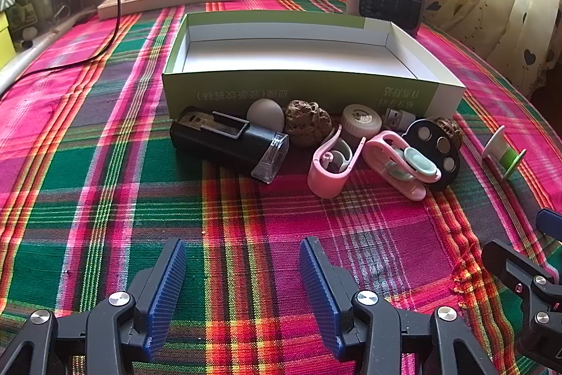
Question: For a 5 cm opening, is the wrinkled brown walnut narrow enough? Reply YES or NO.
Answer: YES

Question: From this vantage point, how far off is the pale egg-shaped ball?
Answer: The camera is 15.9 cm from the pale egg-shaped ball.

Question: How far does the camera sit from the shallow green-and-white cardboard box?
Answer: The camera is 17.4 cm from the shallow green-and-white cardboard box.

